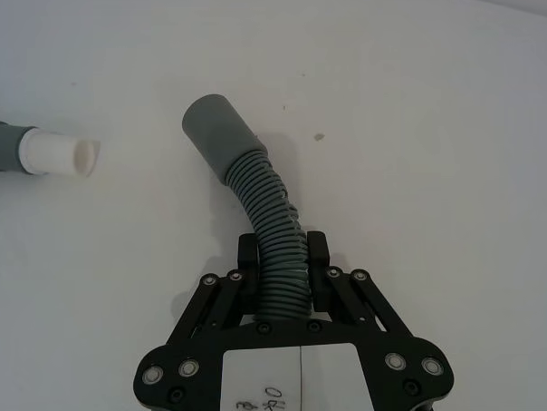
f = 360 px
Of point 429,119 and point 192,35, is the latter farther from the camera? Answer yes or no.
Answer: Yes.
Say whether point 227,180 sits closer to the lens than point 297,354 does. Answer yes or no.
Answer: No.
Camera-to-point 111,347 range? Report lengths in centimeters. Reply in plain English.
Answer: Its depth is about 16.2cm.
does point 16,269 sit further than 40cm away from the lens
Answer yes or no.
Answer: No.
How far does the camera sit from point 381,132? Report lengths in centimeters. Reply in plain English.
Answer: It's roughly 19.6cm from the lens.
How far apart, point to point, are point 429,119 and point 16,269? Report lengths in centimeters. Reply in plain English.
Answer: Roughly 23.1cm in a straight line.
